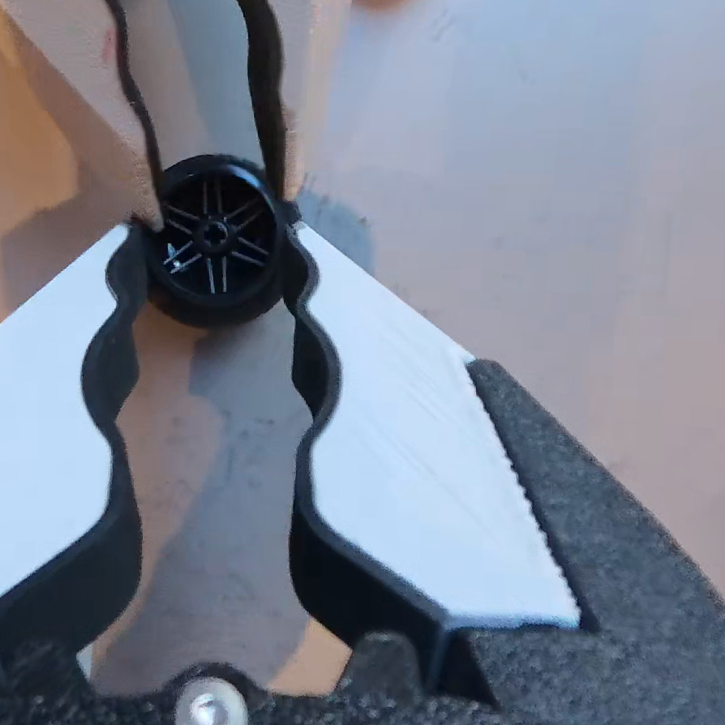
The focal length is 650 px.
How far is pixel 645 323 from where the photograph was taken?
0.673ft

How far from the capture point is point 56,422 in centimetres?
7.9

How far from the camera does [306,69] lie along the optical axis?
0.360 feet

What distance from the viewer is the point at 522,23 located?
0.597ft

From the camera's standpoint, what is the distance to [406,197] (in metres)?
0.183

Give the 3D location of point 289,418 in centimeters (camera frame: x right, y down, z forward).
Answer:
(-2.3, 1.5, 18.7)

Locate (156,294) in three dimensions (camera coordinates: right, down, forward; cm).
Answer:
(-4.7, -1.5, 13.9)

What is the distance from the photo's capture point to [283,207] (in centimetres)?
14.0

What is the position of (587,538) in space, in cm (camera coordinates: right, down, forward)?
(2.2, 1.8, 8.0)

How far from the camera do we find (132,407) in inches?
6.92

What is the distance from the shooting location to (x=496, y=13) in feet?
0.591

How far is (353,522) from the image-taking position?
0.076 meters
